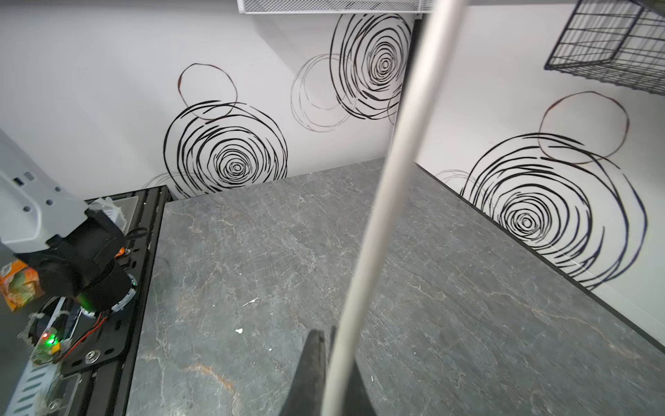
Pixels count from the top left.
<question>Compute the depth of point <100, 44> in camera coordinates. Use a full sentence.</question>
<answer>Point <100, 44> sits 17.3 in from the camera.</answer>
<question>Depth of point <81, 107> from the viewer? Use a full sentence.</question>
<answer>The camera sees point <81, 107> at a depth of 18.8 in.</answer>
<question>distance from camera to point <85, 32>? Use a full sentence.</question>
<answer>The distance between the camera and point <85, 32> comes out to 16.7 in.</answer>
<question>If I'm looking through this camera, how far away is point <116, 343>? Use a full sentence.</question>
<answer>In camera coordinates, point <116, 343> has a depth of 12.7 in.</answer>
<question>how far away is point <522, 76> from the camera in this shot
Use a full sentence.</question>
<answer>Along the camera's viewing axis, point <522, 76> is 18.8 in out.</answer>
